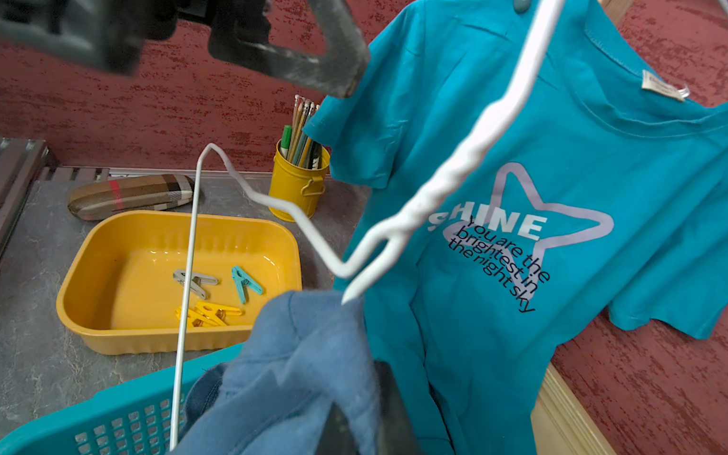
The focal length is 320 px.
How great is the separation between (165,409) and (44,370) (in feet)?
0.55

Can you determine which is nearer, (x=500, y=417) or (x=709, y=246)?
(x=709, y=246)

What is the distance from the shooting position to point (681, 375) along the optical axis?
408mm

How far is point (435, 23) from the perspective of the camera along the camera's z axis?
261 millimetres

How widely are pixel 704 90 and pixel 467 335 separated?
0.40 m

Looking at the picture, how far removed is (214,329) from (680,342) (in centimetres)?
55.1

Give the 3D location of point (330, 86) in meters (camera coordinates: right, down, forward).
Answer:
(-0.011, -0.043, 0.101)

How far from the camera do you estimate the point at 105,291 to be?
0.39m

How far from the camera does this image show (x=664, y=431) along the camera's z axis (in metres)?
0.43

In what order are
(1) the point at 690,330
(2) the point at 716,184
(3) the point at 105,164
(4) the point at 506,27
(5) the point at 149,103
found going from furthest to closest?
(3) the point at 105,164, (5) the point at 149,103, (1) the point at 690,330, (2) the point at 716,184, (4) the point at 506,27

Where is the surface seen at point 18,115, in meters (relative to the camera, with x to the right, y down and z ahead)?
(-0.541, -0.164, 0.485)

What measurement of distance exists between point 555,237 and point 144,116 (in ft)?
2.18

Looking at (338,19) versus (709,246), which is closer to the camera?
(338,19)

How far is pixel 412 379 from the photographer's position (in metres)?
0.40

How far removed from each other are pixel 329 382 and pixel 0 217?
0.58 metres

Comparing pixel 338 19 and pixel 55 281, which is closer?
pixel 338 19

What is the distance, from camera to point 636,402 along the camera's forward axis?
45.2cm

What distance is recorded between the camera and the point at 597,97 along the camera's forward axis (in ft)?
0.89

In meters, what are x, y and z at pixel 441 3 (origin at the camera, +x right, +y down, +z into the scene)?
(0.064, -0.172, 0.251)

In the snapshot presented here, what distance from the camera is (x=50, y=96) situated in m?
0.48

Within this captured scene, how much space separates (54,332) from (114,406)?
18.8 centimetres

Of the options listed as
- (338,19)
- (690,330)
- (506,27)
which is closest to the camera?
(338,19)

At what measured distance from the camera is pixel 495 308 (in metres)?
0.45
